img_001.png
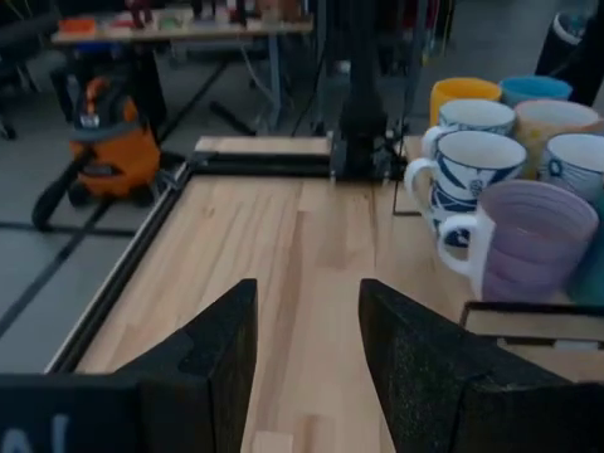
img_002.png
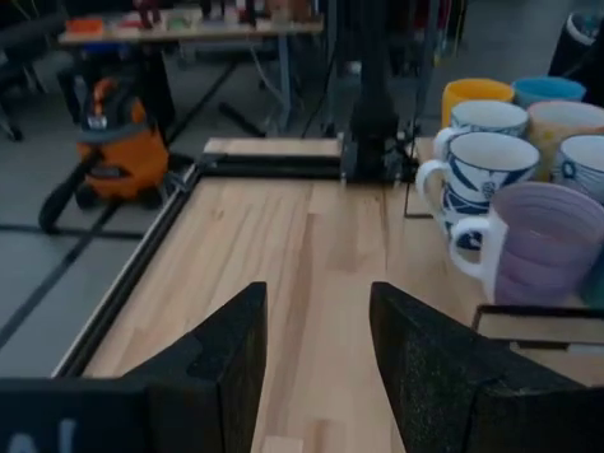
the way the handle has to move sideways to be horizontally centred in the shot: left.
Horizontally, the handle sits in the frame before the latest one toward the right.
